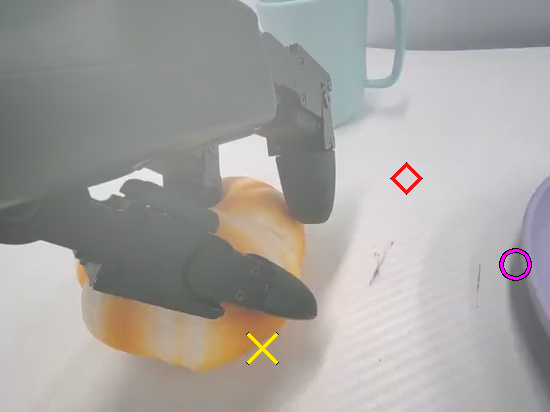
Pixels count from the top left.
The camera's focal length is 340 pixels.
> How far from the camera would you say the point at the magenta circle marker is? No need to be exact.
about 0.16 meters
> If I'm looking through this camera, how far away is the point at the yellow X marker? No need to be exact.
about 0.15 meters
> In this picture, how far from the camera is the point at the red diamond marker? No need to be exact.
about 0.23 meters
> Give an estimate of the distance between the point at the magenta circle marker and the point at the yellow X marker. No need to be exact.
about 0.13 meters
